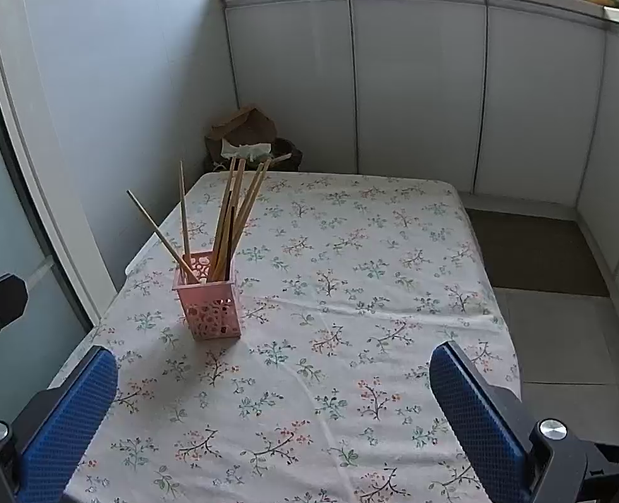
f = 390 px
The nearer to the camera, of the surface at [124, 435] and the surface at [299, 45], is the surface at [124, 435].
The nearer to the camera, of the surface at [437, 170] and the surface at [417, 431], is the surface at [417, 431].
In this image, the depth of the surface at [67, 139] is roughly 58.0 cm.
From where the picture was taken, the surface at [223, 19] is about 104.9 cm away.
The estimated depth of the surface at [415, 472] from the camera is 34.3 cm.
Measured point to point, the surface at [415, 472] and the surface at [437, 170] are 103.2 cm apart.
